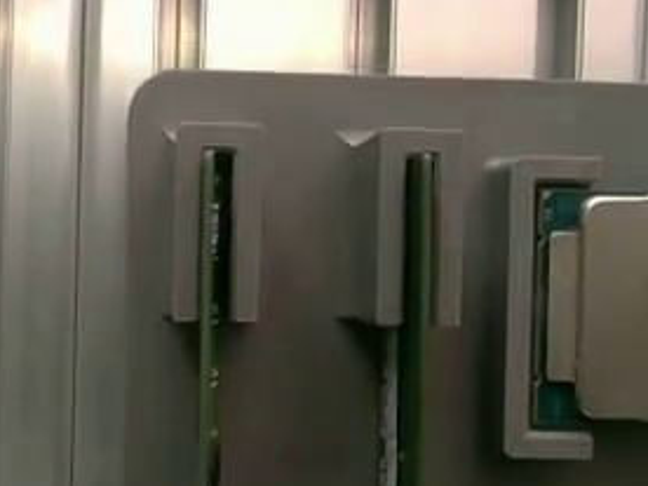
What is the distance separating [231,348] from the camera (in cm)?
18.6

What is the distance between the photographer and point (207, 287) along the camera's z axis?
163 millimetres

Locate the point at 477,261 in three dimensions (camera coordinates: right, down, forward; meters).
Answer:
(0.030, 0.004, 0.195)

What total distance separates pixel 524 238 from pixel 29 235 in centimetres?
9.9

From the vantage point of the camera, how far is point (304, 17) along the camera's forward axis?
0.20m

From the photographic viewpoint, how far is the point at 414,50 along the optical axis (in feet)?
0.66

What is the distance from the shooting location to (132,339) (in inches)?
7.30

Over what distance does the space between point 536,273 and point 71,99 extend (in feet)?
0.33

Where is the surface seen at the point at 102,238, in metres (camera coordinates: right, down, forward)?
(-0.046, -0.001, 0.188)

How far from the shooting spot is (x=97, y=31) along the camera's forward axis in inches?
7.48

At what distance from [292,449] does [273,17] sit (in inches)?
3.51

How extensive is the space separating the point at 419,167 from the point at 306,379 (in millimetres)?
50

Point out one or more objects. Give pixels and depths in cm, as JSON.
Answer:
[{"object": "gray holder", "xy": [306, 437], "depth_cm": 18.7}, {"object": "ram", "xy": [212, 388], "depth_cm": 16.9}]

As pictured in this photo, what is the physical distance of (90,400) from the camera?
0.19m

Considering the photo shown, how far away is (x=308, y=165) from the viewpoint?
0.19m
